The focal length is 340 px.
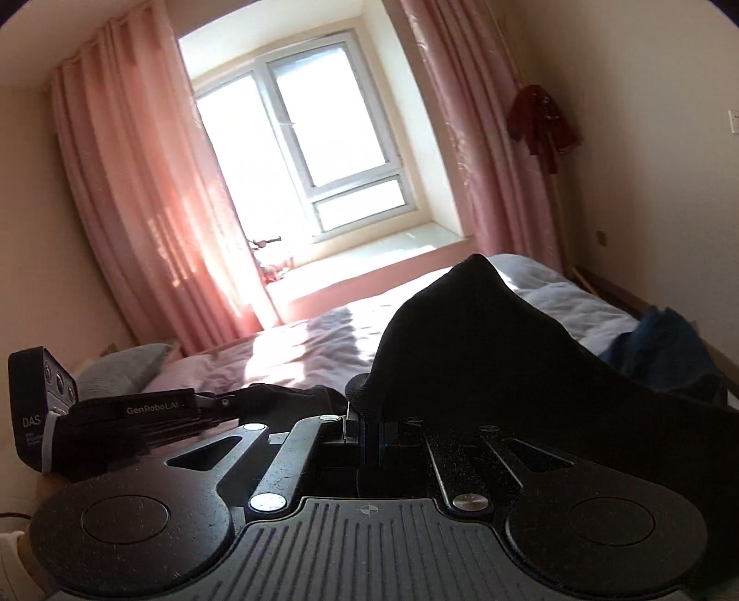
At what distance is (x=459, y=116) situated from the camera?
1.467 meters

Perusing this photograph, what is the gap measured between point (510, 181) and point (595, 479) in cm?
185.2

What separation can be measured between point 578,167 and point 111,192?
8.550 ft

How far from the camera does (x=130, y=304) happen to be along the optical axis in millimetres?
1678

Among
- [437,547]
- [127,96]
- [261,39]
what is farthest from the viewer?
[261,39]

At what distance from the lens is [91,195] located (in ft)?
4.658

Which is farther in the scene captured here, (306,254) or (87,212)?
(306,254)

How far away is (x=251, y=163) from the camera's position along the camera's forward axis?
2107 mm

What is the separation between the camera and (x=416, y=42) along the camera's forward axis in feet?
4.507

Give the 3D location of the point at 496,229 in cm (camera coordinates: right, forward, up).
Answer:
(67.4, 170.1, 48.3)

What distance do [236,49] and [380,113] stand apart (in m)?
1.178

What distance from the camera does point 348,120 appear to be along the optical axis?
2.148 m

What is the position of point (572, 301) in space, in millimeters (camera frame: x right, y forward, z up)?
(545, 812, 50)

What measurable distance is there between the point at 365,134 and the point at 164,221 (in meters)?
1.488

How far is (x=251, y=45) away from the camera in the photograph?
5.724ft

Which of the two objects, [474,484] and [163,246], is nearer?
[474,484]

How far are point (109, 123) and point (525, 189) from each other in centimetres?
232.8

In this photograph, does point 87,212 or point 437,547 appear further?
point 87,212

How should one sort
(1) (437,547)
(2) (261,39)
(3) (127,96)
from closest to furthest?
(1) (437,547) < (3) (127,96) < (2) (261,39)

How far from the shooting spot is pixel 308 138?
2.149 metres

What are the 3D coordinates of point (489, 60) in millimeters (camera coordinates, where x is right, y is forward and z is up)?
(619, 1330, 1346)

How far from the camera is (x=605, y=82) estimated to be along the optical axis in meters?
0.983

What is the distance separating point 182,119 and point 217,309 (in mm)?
1061
